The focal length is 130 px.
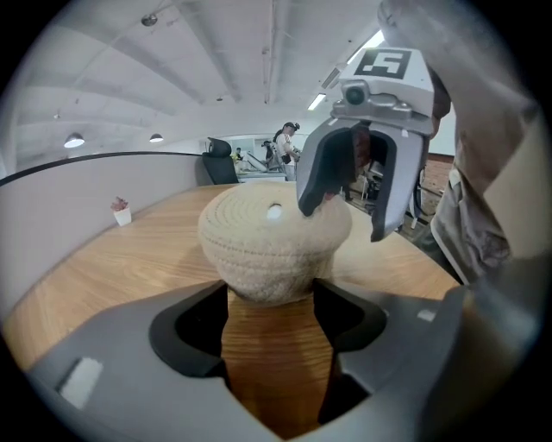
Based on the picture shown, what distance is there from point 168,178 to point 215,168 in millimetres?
464

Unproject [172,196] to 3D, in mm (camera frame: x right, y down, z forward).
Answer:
(-562, -127, 615)

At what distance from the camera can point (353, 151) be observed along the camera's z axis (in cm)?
12.2

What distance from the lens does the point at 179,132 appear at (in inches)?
173.50

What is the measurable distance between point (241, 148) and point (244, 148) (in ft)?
0.403

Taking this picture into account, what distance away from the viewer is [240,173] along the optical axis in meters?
1.586

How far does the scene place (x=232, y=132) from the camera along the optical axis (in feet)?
15.776

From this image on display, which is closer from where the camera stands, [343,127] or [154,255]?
[343,127]

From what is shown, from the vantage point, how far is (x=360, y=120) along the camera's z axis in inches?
3.95

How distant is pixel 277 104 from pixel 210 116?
282.2 centimetres

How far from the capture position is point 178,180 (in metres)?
0.695

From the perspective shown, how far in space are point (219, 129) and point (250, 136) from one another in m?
1.391

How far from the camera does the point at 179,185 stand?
2.345 feet

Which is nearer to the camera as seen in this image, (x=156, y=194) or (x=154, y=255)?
(x=154, y=255)

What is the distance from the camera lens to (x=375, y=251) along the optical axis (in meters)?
0.174

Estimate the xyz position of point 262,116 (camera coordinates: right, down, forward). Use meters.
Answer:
(-0.463, -4.253, 4.584)

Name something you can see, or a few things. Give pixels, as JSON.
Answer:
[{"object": "round woven rope box", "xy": [266, 242]}]

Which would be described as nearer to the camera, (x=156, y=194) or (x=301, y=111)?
(x=156, y=194)
